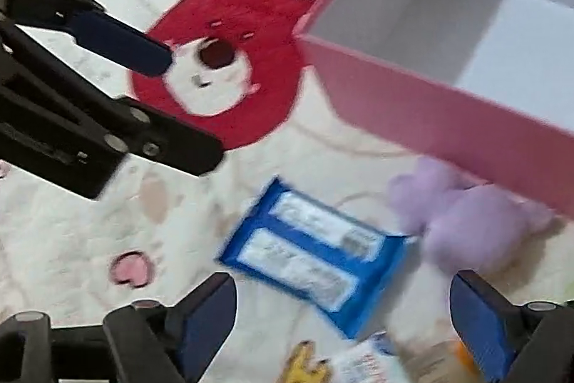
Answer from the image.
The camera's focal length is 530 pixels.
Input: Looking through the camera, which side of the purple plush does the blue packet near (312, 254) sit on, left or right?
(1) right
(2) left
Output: 2
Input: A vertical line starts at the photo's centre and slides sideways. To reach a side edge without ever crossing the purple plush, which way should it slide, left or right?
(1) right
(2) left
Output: 2
